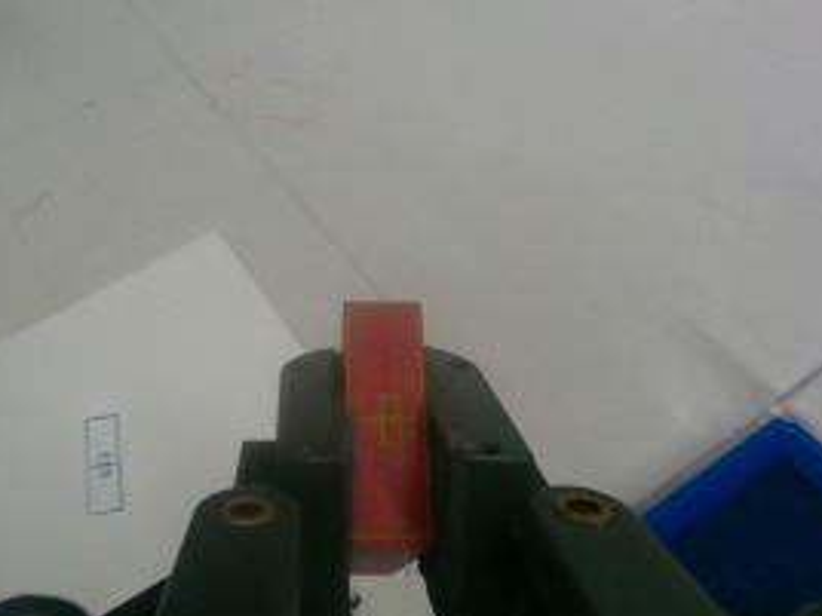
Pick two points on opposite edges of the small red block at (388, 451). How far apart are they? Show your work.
Real size ≈ 3.8 cm
Opposite edges: (381, 300), (394, 572)
Size in the image = √((394 - 381)² + (572 - 300)²) = 272 px
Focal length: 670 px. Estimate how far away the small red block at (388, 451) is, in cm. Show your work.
Distance = focal length · real size / size in the image = 670 · 3.8 / 272 = 9.4 cm
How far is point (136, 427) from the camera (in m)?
0.20
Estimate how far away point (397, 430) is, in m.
0.09
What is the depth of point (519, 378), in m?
0.20
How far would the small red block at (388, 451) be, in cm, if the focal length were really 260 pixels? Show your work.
Distance = focal length · real size / size in the image = 260 · 3.8 / 272 = 3.6 cm
